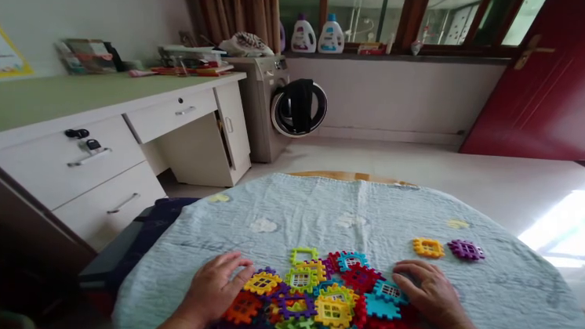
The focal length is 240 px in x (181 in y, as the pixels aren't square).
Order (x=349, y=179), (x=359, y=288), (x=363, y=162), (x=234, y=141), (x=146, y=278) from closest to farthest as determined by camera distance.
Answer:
1. (x=359, y=288)
2. (x=146, y=278)
3. (x=349, y=179)
4. (x=234, y=141)
5. (x=363, y=162)

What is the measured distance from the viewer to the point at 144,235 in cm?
55.0

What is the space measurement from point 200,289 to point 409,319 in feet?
1.02

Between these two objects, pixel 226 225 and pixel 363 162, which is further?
pixel 363 162

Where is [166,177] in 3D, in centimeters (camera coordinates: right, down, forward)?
(-79.5, 11.2, 161.9)

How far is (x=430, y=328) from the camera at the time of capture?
0.31 meters

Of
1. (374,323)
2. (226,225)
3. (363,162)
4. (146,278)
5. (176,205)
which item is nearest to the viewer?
(374,323)

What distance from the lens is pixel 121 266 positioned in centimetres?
47.7

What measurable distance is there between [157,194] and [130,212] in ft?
0.44

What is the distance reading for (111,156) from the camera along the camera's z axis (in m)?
0.67

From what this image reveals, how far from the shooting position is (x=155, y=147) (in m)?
1.38

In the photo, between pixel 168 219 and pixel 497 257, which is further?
pixel 168 219

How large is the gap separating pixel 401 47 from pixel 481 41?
544 mm

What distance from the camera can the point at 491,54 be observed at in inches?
64.82

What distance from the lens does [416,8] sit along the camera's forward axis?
1704 millimetres

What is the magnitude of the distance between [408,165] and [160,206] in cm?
171.8

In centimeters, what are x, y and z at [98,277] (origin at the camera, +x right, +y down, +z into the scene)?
(-35.8, 28.0, 45.5)

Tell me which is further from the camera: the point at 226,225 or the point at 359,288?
the point at 226,225

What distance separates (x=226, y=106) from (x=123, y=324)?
1.13 metres

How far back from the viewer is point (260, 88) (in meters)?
1.49

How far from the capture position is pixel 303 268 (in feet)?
1.35

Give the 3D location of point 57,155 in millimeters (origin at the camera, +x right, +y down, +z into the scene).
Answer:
(-495, -23, 564)

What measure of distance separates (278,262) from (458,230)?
1.428 feet
